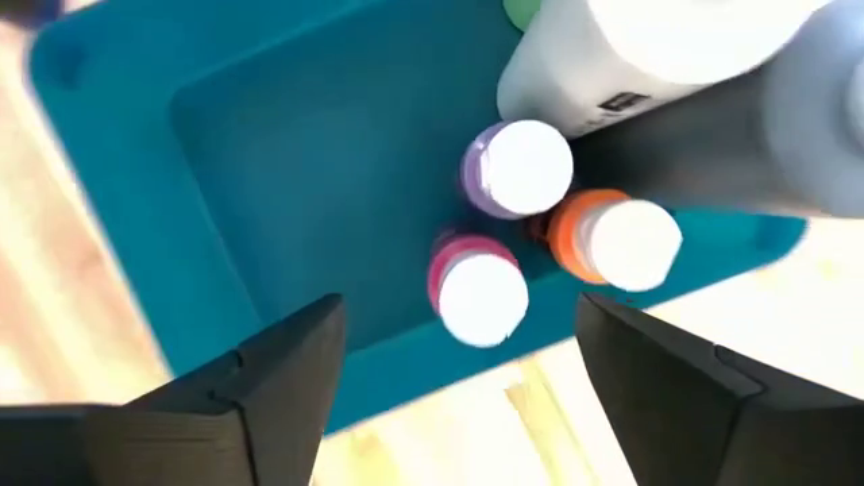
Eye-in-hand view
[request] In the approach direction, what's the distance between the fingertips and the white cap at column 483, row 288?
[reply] I'd say 0.023 meters.
